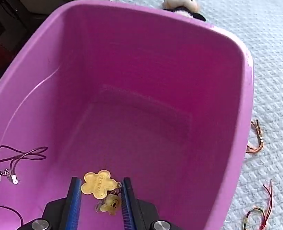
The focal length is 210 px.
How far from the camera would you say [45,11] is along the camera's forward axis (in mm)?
691

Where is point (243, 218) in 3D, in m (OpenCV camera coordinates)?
(0.182, 0.164, 0.299)

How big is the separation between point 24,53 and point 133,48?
5.64 inches

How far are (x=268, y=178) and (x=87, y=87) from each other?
14.45 inches

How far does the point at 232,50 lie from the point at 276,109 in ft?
0.80

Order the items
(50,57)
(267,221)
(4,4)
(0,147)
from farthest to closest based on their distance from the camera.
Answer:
1. (4,4)
2. (267,221)
3. (50,57)
4. (0,147)

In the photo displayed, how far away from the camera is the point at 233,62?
0.21 m

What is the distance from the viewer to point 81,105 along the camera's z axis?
372mm

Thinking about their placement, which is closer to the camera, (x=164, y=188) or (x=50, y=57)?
(x=50, y=57)

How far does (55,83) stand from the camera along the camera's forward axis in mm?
285

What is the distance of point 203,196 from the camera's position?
18.3cm

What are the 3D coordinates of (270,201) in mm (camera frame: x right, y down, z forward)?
(234, 139, 302)

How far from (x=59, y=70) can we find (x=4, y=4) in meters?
0.81

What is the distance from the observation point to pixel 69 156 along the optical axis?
1.147 feet

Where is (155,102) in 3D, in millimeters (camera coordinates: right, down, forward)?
(25, -23, 383)

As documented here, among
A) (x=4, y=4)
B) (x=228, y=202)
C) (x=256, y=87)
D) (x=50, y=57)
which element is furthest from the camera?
(x=4, y=4)

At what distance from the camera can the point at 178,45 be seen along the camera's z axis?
0.25 meters

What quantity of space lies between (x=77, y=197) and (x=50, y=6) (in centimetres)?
75.6

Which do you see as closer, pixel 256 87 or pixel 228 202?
pixel 228 202

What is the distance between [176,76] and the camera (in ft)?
1.00

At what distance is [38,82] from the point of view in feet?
0.82

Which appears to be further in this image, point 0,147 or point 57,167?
point 57,167

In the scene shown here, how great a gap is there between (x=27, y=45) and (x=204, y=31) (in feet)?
0.68
